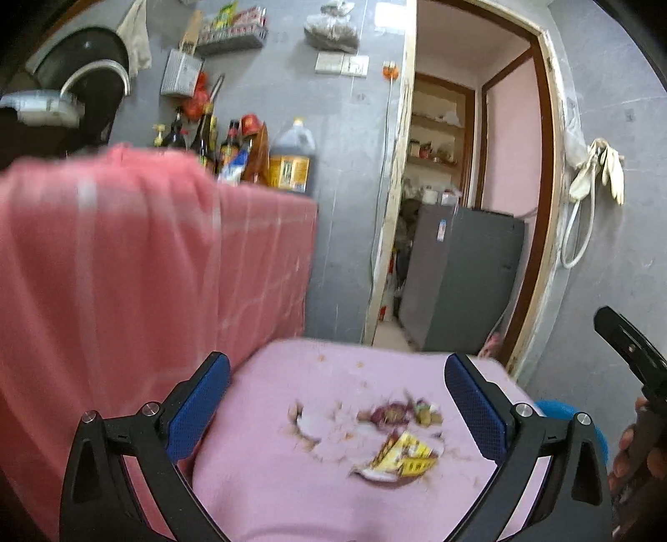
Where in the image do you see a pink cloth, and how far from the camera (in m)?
271,479, 0.17 meters
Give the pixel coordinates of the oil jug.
292,158
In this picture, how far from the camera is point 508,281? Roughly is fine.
Estimated at 1.16 meters.
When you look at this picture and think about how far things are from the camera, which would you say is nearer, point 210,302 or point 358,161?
Point 210,302 is closest.
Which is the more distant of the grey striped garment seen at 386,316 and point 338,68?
I'd need a view that shows the grey striped garment, and this one doesn't.
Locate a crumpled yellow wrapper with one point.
407,455
